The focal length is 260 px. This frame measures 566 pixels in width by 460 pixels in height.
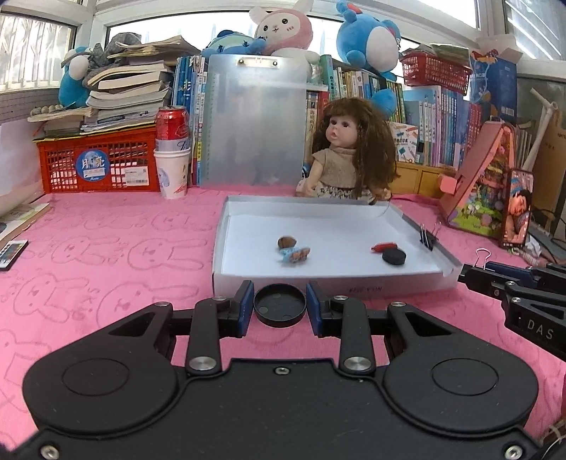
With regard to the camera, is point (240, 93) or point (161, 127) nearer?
point (161, 127)

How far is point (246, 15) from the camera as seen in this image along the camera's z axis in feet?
2.016

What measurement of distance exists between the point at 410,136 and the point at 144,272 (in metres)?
0.646

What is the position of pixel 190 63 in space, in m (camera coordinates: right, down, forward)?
(-0.194, -0.338, 0.462)

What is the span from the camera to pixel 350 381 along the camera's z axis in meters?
0.053

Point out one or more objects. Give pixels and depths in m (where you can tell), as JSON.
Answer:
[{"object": "round black lid", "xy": [279, 305], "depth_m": 0.155}, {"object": "clear clipboard", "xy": [255, 120]}, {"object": "black puck", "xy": [393, 256], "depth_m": 0.334}, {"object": "doll", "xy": [348, 156], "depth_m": 0.504}, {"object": "red crate", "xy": [99, 163], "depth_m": 0.505}, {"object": "white tray", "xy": [318, 280]}]

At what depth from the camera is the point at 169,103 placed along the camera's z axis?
0.504 meters

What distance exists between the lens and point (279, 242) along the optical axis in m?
0.345

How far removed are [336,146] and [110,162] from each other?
1.662 feet

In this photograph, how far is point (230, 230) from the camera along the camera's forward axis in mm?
390

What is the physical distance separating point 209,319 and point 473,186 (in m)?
0.572

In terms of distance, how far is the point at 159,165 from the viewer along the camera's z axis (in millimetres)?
476

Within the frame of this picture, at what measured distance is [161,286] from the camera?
26.0 cm

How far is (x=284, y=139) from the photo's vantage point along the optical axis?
57.1 cm

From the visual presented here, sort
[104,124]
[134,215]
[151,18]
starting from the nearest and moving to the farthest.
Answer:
[134,215]
[104,124]
[151,18]

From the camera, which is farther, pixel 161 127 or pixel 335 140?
pixel 335 140

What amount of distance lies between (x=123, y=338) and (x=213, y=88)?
1.875 feet

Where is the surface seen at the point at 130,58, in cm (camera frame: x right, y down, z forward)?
(-35.2, -38.2, 45.2)
